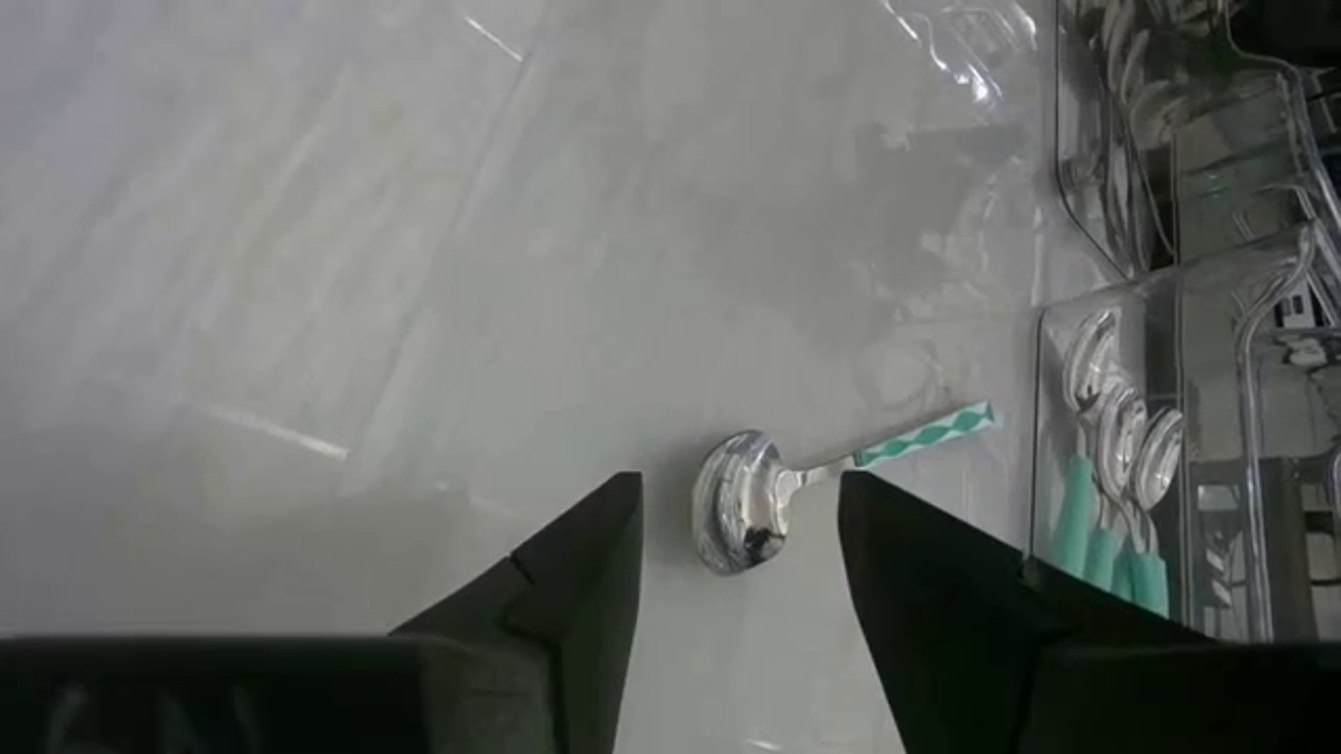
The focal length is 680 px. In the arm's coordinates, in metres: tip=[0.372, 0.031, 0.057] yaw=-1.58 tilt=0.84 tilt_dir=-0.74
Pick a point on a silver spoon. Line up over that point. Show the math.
Silver spoon: pixel (746, 503)
Where the gripper would land: (555, 508)
Offset right in the image ~ 0.051 m
Offset up in the image ~ 0.001 m
Image right, in the arm's axes = (cos(yaw), sin(yaw)) = (cos(-1.58), sin(-1.58)) = (-0.009, -1.000)
Image up, in the arm's axes = (-sin(yaw), cos(yaw)) = (1.000, -0.009)
Move = offset right * image right + offset up * image up = 0.051 * (-0.009, -1.000) + 0.001 * (1.000, -0.009) = (0.001, -0.051) m
Target = tip + move = (0.372, 0.031) + (0.001, -0.051) = (0.373, -0.020) m
Distance to move = sqrt(0.001**2 + (-0.051)**2) = 0.051 m
Lined up before the move (within 0.02 m)? 0.051 >= 0.02, so no
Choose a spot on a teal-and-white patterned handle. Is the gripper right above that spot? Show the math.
Teal-and-white patterned handle: pixel (920, 436)
Where the gripper would land: (555, 508)
Offset right in the image ~ 0.143 m
Offset up in the image ~ 0.029 m
Image right, in the arm's axes = (cos(yaw), sin(yaw)) = (cos(-1.58), sin(-1.58)) = (-0.009, -1.000)
Image up, in the arm's axes = (-sin(yaw), cos(yaw)) = (1.000, -0.009)
Move = offset right * image right + offset up * image up = 0.143 * (-0.009, -1.000) + 0.029 * (1.000, -0.009) = (0.028, -0.143) m
Target = tip + move = (0.372, 0.031) + (0.028, -0.143) = (0.400, -0.112) m
Distance to move = sqrt(0.028**2 + (-0.143)**2) = 0.146 m
Lined up (within 0.02 m)? 0.146 >= 0.02, so no
